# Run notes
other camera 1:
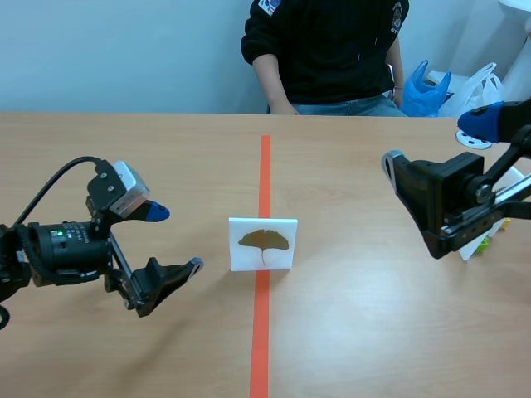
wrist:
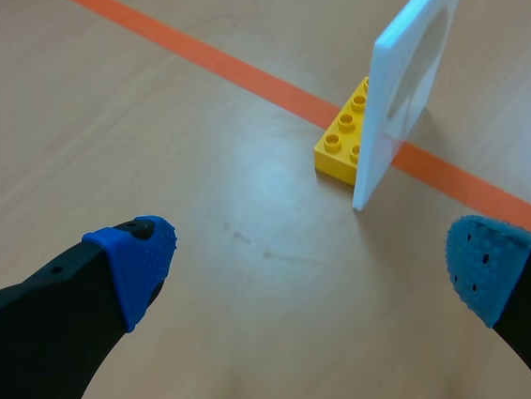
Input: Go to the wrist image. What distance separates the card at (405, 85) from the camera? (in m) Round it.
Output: 0.15
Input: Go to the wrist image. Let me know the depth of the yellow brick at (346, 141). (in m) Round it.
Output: 0.20
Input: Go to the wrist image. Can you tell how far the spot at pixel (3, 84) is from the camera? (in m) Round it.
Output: 0.28
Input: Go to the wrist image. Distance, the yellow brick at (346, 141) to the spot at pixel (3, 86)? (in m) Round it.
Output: 0.25
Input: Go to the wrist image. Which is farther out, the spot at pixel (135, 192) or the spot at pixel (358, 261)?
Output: spot at pixel (135, 192)
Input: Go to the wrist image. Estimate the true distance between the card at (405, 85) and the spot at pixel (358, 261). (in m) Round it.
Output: 0.09
